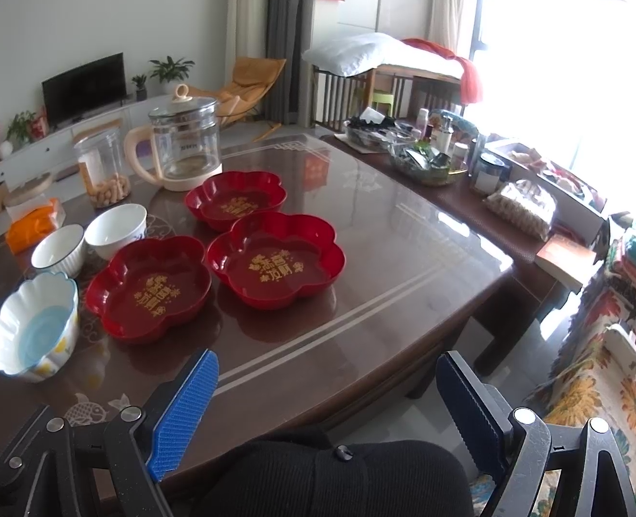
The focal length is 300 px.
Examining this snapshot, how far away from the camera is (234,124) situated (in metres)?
2.551

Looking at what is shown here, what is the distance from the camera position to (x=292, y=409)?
0.870ft

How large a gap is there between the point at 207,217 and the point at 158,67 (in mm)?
2783

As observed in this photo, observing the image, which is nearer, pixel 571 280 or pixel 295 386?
pixel 295 386

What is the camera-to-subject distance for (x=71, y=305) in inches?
10.68

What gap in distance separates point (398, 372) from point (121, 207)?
0.501 meters

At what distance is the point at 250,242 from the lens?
1.448 ft

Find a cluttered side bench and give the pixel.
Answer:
[449,168]

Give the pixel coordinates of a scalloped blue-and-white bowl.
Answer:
(36, 325)

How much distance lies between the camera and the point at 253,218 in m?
0.443

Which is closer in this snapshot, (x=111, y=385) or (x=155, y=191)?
(x=111, y=385)

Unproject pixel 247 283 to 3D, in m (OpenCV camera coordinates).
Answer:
(-0.093, 0.032, 0.385)

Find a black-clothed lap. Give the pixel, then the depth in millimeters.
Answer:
(328, 502), 164 millimeters

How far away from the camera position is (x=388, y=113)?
2.236 meters

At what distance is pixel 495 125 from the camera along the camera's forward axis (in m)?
2.535

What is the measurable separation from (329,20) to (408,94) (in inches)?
53.88

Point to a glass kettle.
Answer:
[183,141]

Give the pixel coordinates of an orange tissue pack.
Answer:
(36, 226)

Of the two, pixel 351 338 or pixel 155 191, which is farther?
pixel 155 191

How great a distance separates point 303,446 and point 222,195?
0.474m

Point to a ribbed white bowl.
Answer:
(58,249)

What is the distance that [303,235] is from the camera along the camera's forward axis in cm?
45.3

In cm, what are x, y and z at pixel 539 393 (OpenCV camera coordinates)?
(51.8, 31.1, 50.3)
